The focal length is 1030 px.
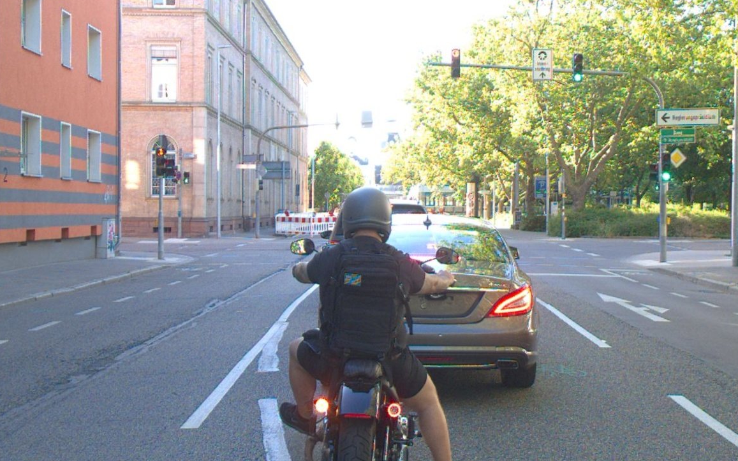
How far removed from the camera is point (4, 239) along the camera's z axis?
22472 mm

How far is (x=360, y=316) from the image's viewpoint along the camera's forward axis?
16.1 ft

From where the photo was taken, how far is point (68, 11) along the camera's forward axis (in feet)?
87.5

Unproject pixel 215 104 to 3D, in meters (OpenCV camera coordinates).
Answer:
(-7.61, -5.96, 51.51)

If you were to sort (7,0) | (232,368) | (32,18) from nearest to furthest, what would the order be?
(232,368)
(7,0)
(32,18)

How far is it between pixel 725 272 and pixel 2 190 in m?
16.5

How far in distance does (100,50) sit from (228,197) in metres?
25.9

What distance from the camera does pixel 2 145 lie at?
73.2 ft

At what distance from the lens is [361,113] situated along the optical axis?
51782 mm

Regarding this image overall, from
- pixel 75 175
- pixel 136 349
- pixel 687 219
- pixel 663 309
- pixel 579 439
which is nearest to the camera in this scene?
pixel 579 439

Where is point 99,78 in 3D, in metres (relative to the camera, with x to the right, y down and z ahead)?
(-7.70, -4.16, 29.75)

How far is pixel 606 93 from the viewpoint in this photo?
5684 cm

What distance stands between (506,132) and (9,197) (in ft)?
164

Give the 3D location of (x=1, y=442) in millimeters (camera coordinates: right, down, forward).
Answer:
(-2465, 1354, 7075)

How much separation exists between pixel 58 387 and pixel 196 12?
40.7 meters

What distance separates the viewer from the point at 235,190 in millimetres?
57425

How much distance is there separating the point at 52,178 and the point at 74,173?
1799 mm

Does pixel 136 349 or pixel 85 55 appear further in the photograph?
pixel 85 55

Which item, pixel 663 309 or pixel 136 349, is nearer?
pixel 136 349

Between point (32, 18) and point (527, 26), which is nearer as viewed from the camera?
point (32, 18)

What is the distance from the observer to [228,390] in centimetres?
884

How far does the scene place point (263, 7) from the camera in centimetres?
6437

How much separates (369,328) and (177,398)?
4030 mm
